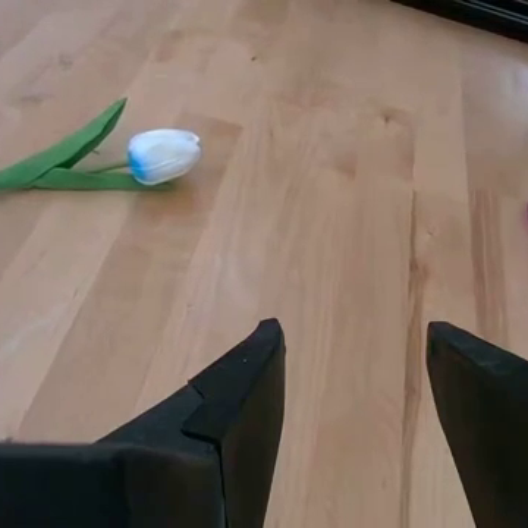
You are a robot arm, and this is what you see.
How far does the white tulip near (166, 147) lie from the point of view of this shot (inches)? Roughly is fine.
12 in
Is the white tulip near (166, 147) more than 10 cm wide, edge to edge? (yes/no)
No
